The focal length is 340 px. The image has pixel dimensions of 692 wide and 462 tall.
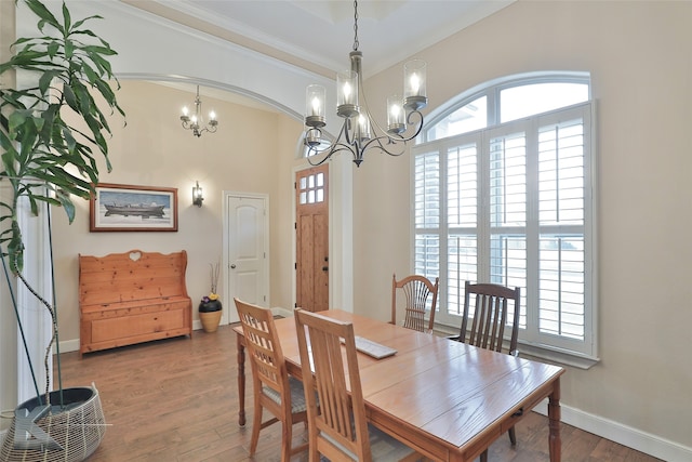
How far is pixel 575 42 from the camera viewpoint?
7.76 feet

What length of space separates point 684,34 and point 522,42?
3.15 feet

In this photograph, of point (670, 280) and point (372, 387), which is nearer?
point (372, 387)

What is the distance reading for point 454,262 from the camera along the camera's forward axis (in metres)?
3.06

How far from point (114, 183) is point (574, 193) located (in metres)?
5.03

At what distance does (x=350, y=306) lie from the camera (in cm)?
418

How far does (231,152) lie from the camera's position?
17.5ft

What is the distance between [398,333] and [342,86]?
160cm

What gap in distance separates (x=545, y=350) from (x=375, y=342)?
136 cm

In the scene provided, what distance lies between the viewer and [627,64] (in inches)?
84.6

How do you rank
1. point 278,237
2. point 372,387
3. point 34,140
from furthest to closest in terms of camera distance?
point 278,237, point 34,140, point 372,387

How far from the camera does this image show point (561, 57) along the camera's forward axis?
244 centimetres

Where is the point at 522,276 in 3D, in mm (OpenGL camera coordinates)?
(1369, -352, -2600)

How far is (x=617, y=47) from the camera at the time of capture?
7.17 ft

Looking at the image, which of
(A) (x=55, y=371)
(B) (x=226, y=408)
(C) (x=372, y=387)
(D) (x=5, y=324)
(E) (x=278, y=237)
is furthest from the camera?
(E) (x=278, y=237)

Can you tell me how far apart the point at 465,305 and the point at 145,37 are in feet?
10.9

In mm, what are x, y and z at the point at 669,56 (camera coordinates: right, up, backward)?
(1922, 1033, -1992)

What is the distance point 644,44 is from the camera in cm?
208

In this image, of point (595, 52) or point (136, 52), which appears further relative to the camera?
point (136, 52)

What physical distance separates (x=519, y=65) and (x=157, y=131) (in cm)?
446

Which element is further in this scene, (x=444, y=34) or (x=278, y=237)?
(x=278, y=237)

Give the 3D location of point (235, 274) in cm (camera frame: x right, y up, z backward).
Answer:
(-178, -69, -539)

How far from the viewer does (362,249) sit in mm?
4090
